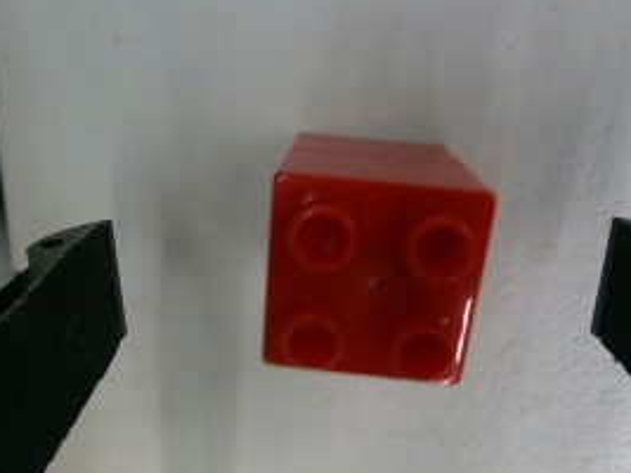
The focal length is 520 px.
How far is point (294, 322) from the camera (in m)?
0.087
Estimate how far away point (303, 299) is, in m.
0.088
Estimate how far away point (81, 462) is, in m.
0.134
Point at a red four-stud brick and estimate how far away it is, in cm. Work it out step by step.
Position in the image: (374, 258)
Opposite edges: (270, 246), (482, 269)
Apparent size = √((482 − 270)² + (269 − 246)²) = 213 px
Real size ≈ 3.5 cm
Distance = focal length × real size ÷ apparent size = 520 × 3.5 ÷ 213 = 8.5 cm
